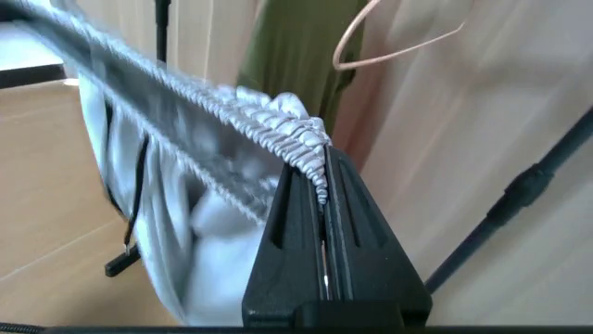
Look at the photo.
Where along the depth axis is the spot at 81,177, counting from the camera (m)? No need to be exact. 1.09 meters.
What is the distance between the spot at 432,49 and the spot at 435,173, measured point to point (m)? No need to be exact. 0.26 meters.
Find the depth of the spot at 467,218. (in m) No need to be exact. 0.67 meters.
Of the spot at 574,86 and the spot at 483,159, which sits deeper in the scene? The spot at 483,159.
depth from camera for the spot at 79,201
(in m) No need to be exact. 1.02 meters.
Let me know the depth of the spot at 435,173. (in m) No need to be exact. 0.65 meters.
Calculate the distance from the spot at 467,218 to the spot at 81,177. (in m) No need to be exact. 1.26 meters.
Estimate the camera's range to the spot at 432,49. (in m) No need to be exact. 0.54 meters.
